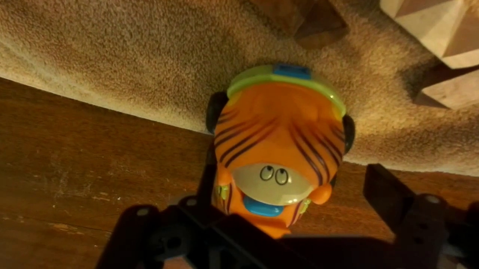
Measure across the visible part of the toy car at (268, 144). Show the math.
Real span ≈ 7.6 cm
Opposite edges: (215, 124), (337, 171)
Apparent span = √((337 − 215)² + (171 − 124)²) = 131 px
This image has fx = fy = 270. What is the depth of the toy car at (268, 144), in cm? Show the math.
Distance = focal length × real span ÷ apparent span = 270 × 7.6 ÷ 131 = 15.7 cm
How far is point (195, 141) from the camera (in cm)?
22.9
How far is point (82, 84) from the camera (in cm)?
20.0
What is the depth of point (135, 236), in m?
0.093
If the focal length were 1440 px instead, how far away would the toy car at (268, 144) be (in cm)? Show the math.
Distance = focal length × real span ÷ apparent span = 1440 × 7.6 ÷ 131 = 83.5 cm
